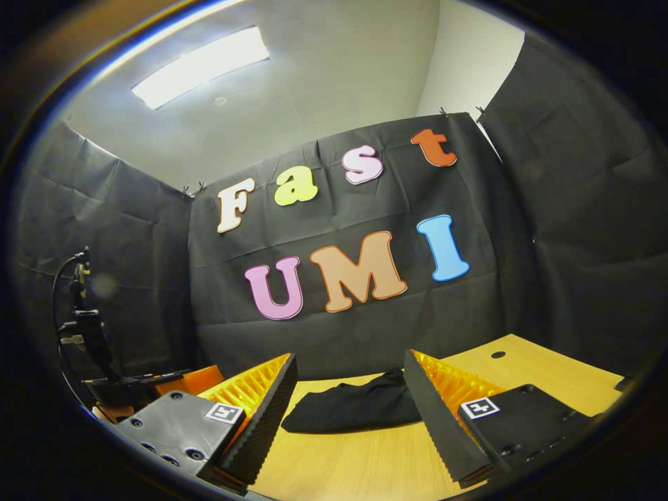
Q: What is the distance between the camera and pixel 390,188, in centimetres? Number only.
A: 104.1
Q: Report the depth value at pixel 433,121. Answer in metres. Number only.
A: 1.097
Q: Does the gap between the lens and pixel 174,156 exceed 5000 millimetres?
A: no
